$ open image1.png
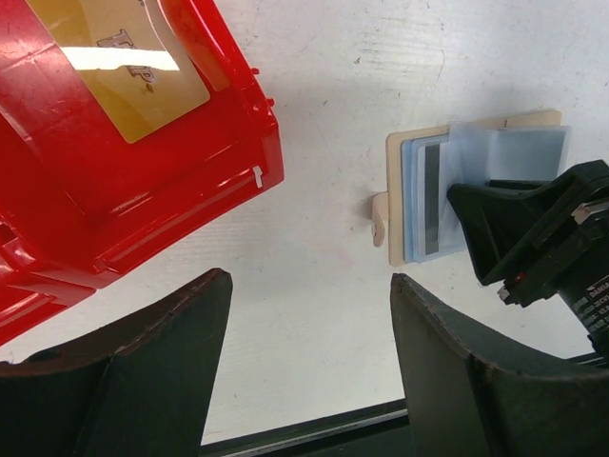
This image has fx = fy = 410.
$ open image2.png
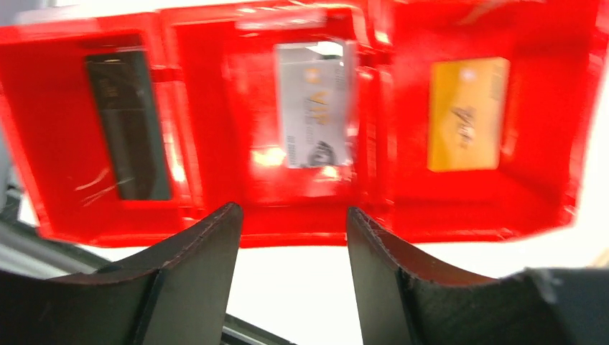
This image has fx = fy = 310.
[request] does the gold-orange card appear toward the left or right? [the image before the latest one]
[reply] left
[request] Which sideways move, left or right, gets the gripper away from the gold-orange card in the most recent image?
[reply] left
